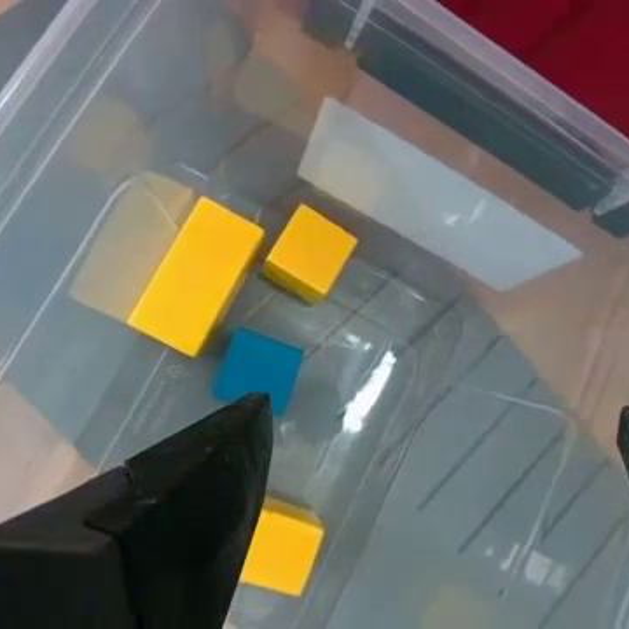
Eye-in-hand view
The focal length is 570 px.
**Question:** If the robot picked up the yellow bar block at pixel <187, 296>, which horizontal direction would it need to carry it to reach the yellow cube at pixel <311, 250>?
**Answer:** Right

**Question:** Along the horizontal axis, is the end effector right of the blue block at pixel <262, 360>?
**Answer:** Yes

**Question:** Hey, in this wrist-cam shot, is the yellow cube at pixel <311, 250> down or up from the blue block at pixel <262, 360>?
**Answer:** Up

